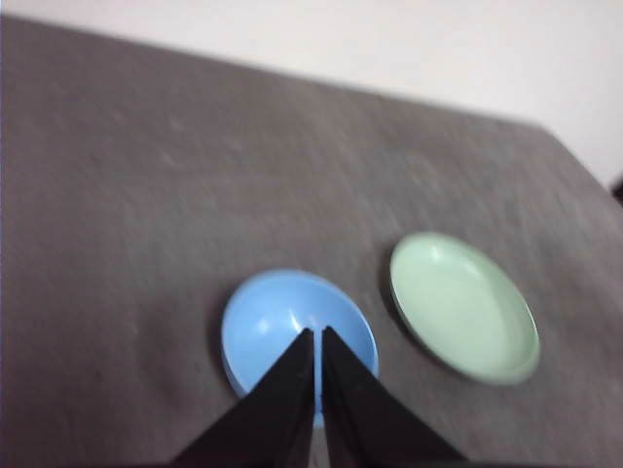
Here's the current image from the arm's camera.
What is the depth value of the spot at column 418, row 100? 92.1 centimeters
Tell me how far into the scene the bowl at pixel column 283, row 327 sits, measured from the camera. 40.9 centimeters
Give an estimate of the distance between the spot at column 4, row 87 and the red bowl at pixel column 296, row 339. I can't answer that: there isn't a red bowl in the photo.
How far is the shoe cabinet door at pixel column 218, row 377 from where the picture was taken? I can't find the shoe cabinet door in this picture.
